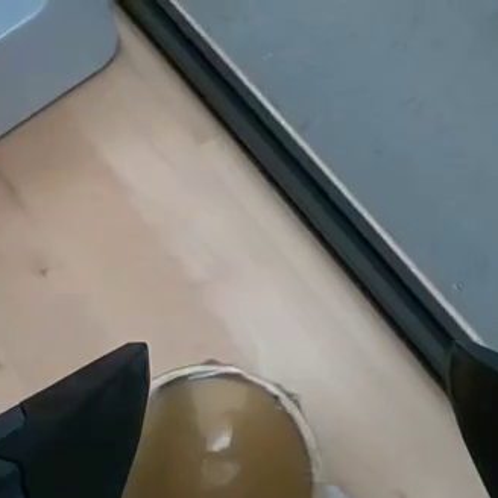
Input: With a depth crop keeping only points farther than some threshold, which of the tan-lidded jar at (x=222, y=454) or the black frame rail at (x=295, y=199) could be kept while the other is removed?
Output: The black frame rail.
Input: Which of the tan-lidded jar at (x=222, y=454) or the black frame rail at (x=295, y=199) leaves more empty space between itself and the bottom of the image?
Output: The black frame rail.
Input: Moving the tan-lidded jar at (x=222, y=454) and the black frame rail at (x=295, y=199) only sideways so that one eclipses the other as seen from the camera, which does the eclipsing, the black frame rail at (x=295, y=199) or the tan-lidded jar at (x=222, y=454)?
Output: The tan-lidded jar.
Input: If y coordinates were measured upward from the bottom edge of the photo, which of the black frame rail at (x=295, y=199) or the tan-lidded jar at (x=222, y=454) would have the smaller y?
Output: The tan-lidded jar.
